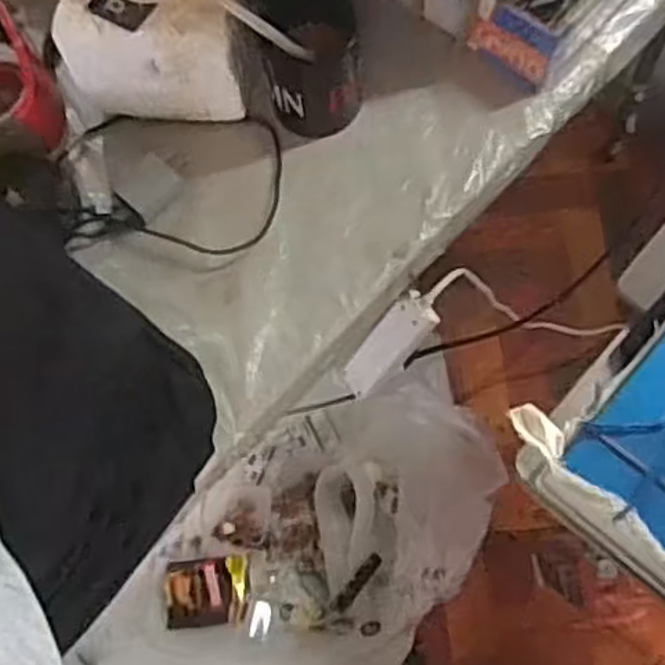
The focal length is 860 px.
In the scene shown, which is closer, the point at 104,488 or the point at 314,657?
the point at 104,488

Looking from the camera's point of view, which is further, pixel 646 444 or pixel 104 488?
pixel 104 488

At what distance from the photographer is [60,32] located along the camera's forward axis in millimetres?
717

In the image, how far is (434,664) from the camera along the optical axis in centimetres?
133.0

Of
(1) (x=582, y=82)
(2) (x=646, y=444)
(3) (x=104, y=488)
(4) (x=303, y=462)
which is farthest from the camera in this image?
(4) (x=303, y=462)

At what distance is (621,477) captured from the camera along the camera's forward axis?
18.33 inches

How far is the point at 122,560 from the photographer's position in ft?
1.953

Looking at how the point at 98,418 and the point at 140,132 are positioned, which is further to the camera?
the point at 140,132

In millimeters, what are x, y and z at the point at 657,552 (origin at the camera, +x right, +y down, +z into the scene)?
(171, 116, 447)

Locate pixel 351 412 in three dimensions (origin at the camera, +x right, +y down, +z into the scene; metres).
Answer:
(0.025, 0.103, 1.100)

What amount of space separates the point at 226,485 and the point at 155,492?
47.3 cm

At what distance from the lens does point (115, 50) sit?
71.4 centimetres

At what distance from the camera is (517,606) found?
1349 millimetres

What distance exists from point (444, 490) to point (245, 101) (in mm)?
794

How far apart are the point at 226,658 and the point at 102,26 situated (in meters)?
0.669

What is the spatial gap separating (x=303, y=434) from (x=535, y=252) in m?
0.705

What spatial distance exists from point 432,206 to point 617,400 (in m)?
0.310

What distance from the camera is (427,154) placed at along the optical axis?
76.4 cm

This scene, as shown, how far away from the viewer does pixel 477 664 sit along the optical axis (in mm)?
1333

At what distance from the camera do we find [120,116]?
0.810 meters

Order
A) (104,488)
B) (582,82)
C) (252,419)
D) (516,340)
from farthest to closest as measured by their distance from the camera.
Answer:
(516,340), (582,82), (252,419), (104,488)

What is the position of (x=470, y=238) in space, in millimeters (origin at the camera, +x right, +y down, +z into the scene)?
(260, -176, 1615)

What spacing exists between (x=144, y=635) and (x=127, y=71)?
0.649 m
